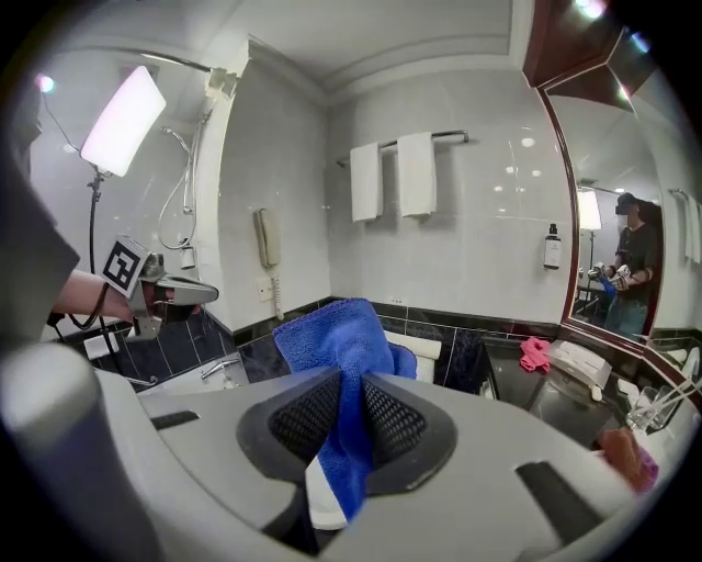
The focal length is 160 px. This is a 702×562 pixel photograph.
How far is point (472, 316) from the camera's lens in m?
0.61

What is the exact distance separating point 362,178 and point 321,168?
325mm

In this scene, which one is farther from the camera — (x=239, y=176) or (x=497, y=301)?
(x=497, y=301)

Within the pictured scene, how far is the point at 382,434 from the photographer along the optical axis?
3.15 inches

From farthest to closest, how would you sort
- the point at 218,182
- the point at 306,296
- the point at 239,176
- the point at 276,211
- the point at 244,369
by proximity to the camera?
1. the point at 306,296
2. the point at 276,211
3. the point at 244,369
4. the point at 239,176
5. the point at 218,182

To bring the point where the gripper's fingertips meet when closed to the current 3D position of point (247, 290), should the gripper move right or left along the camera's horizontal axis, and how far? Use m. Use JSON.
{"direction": "left", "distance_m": 0.381}

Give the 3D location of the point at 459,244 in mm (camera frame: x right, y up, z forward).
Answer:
(428, 165, 592)

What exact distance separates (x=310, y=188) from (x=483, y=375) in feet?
3.75

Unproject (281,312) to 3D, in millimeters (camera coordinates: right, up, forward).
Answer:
(-283, -108, 624)

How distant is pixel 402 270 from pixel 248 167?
0.76 meters

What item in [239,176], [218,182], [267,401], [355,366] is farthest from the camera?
[239,176]

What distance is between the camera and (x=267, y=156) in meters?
0.54

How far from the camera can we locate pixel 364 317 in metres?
0.12

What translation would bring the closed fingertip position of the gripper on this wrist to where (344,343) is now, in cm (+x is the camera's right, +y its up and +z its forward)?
(0.2, 1.3, 0.6)

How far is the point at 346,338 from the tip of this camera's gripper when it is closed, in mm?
17

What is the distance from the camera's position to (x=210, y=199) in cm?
45.7

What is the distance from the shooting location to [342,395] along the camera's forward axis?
10.3 centimetres

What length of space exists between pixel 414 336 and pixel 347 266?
1.628 feet

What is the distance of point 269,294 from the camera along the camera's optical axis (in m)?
0.62

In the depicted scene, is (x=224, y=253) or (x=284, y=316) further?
(x=284, y=316)

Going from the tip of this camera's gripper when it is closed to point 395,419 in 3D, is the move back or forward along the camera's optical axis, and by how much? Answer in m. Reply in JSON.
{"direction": "back", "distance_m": 0.036}

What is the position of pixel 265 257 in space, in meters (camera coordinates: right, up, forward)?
(-0.320, 0.102, 0.568)

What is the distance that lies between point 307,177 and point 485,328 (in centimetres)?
108.7

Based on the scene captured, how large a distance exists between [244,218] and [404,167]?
64.0 cm

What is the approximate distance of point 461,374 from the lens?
66.1cm

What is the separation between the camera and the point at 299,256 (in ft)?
2.50

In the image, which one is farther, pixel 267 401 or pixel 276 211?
pixel 276 211
